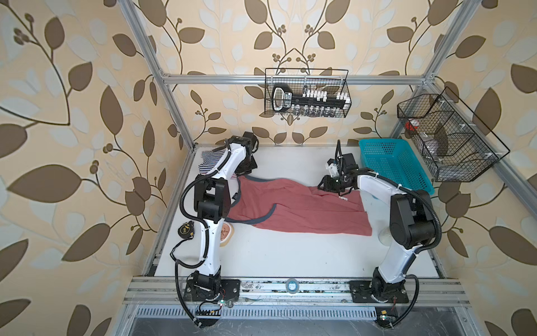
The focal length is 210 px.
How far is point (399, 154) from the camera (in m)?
1.126
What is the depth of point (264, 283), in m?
0.781
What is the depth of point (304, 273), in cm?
79.9
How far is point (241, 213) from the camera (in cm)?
94.7
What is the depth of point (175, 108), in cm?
104.8
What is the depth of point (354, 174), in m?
0.702
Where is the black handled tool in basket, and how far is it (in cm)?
(282, 97), 84.7 cm
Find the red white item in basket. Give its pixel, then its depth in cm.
(414, 125), 89.9 cm
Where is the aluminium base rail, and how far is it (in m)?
(444, 307), 0.767 m
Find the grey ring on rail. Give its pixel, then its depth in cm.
(292, 285), 76.7 cm
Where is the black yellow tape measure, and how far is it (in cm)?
(186, 230), 87.5 cm
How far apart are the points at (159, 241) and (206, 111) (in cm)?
66.7
